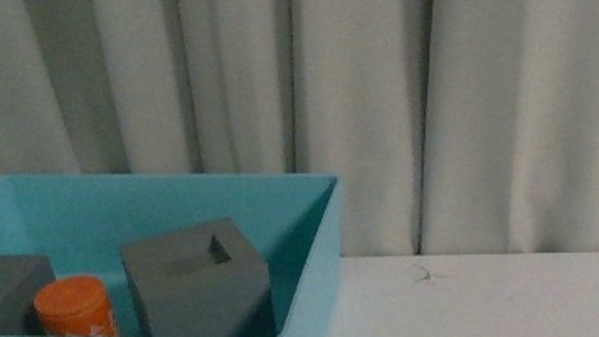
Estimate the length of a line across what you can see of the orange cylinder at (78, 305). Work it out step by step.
Physical size ≈ 5.0 cm
Edges: (34, 305), (111, 305)
Size in the image = 111 − 34 = 77 px
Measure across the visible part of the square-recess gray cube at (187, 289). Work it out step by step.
Physical size ≈ 9.3 cm
Edges: (135, 300), (267, 274)
Size in the image = √((267 − 135)² + (300 − 274)²) = 135 px
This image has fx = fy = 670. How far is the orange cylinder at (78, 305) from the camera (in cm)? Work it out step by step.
Depth = focal length × physical size ÷ size in the image = 670 × 5.0 ÷ 77 = 43.5 cm
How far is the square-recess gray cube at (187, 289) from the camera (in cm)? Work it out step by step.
Depth = focal length × physical size ÷ size in the image = 670 × 9.3 ÷ 135 = 46.2 cm
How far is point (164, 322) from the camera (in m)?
0.470
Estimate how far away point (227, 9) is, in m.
0.517
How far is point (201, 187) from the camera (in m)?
0.585
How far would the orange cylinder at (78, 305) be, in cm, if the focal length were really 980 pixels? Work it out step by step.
Depth = focal length × physical size ÷ size in the image = 980 × 5.0 ÷ 77 = 63.6 cm
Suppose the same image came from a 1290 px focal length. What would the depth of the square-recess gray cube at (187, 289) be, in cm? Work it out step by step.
Depth = focal length × physical size ÷ size in the image = 1290 × 9.3 ÷ 135 = 88.9 cm
